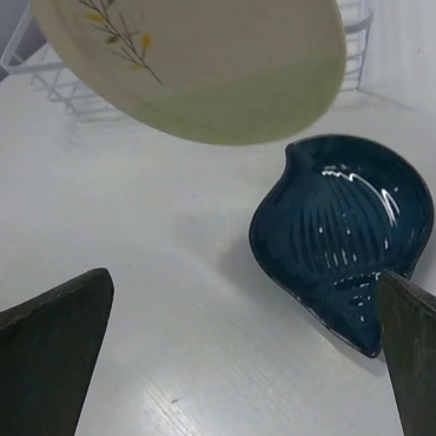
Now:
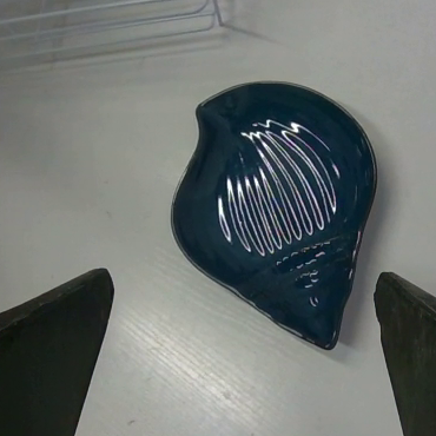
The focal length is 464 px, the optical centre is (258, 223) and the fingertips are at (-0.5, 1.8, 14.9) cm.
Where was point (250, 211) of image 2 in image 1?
[316, 236]
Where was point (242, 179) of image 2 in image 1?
[314, 209]
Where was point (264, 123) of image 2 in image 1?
[341, 168]
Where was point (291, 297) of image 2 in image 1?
[343, 311]
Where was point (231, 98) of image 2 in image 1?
[319, 143]
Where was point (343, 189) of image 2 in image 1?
[399, 232]
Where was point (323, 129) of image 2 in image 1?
[390, 181]
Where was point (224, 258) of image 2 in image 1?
[289, 270]
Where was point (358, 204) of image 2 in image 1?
[411, 246]
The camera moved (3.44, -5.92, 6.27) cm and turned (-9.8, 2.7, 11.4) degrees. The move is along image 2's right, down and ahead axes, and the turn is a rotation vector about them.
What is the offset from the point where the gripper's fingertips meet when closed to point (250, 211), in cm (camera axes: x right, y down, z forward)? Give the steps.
Match in image 1: (316, 236)
Lens distortion: small
Corrected for the turn = (316, 236) rotated by (9.8, -2.7, -11.4) degrees = (288, 147)
Disparity in y = 147 - 211 = -64 px
Pixels from centre = 147 - 223 = -76 px
Depth = (focal length × move down - pixels from centre × move ahead) / disparity = (464 × (-5.92) - (-76) × 6.27) / (-64) = (-2746.88 - (-476.52)) / (-64) = -2270.36 / (-64) = 35.5 cm
Right of the camera = (x - centre x) × depth / focal length = (250 - 258) × 35.5 / 464 = -0.6 cm
Down from the camera = (y - centre y) × depth / focal length = (211 - 223) × 35.5 / 464 = -0.9 cm
Offset = (right, down, depth) - fingertips = (-0.6, -0.9, 35.5) - (-0.5, 1.8, 14.9) = (-0.1, -2.7, 20.6) cm
If I closed now, would that point be between the fingertips? no
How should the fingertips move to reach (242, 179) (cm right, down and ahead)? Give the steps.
Match in image 1: (314, 209)
Lens distortion: small
Corrected for the turn = (314, 209) rotated by (9.8, -2.7, -11.4) degrees = (281, 120)
Disparity in y = 120 - 179 = -59 px
Pixels from centre = 120 - 223 = -103 px
Depth = (focal length × move down - pixels from centre × move ahead) / disparity = (464 × (-5.92) - (-103) × 6.27) / (-59) = (-2746.88 - (-645.81)) / (-59) = -2101.07 / (-59) = 35.6 cm
Right of the camera = (x - centre x) × depth / focal length = (242 - 258) × 35.6 / 464 = -1.2 cm
Down from the camera = (y - centre y) × depth / focal length = (179 - 223) × 35.6 / 464 = -3.4 cm
Offset = (right, down, depth) - fingertips = (-1.2, -3.4, 35.6) - (-0.5, 1.8, 14.9) = (-0.7, -5.2, 20.7) cm
If I closed now, would that point be between the fingertips? no
